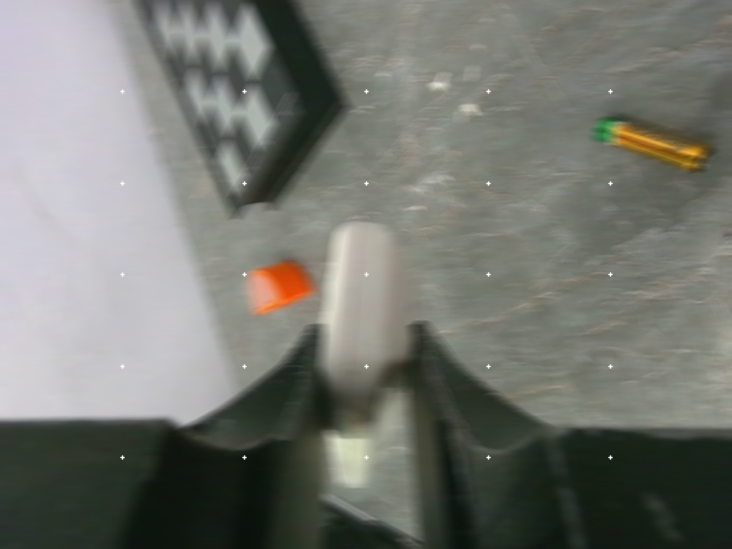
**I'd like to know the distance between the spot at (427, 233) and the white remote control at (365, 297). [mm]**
200

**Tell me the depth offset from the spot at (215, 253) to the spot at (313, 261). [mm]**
-173

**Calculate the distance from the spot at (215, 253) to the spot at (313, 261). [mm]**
222

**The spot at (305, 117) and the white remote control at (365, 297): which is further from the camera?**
spot at (305, 117)

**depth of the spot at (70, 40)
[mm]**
675

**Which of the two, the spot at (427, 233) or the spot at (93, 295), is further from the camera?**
spot at (93, 295)

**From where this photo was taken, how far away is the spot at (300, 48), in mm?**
332

